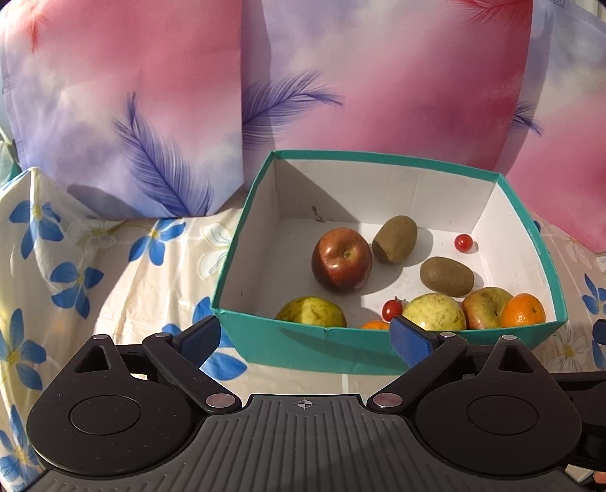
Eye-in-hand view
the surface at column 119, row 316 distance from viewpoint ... 290 millimeters
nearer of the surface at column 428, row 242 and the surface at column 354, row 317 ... the surface at column 354, row 317
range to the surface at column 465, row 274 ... 275 millimeters
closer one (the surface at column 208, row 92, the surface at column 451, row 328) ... the surface at column 451, row 328
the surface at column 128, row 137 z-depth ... 311 millimeters
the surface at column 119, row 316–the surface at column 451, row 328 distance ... 361 millimeters
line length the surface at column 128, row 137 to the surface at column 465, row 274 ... 456 millimeters
